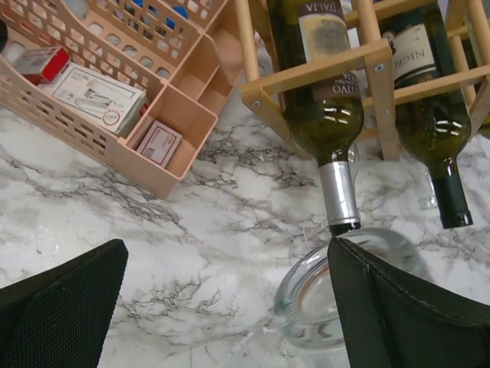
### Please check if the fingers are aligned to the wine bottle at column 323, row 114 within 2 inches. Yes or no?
no

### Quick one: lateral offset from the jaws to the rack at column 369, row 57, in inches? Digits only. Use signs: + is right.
4.2

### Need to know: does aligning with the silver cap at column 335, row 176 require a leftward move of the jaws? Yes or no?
no

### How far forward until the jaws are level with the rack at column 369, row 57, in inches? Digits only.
7.0

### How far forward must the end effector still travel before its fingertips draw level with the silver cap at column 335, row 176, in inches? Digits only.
5.6

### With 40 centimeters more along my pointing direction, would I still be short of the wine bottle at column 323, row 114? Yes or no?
no

